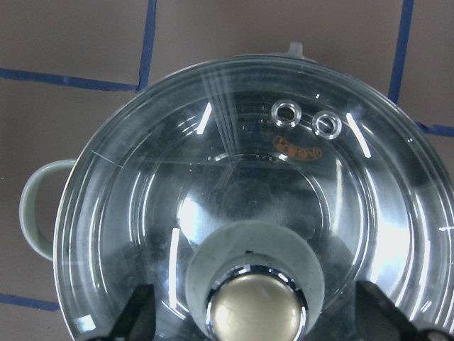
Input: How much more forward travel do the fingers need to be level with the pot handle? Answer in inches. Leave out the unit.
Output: 1.9
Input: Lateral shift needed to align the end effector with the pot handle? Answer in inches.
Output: 5.2 to the left
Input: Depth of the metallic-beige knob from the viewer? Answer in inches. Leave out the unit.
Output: 5.2
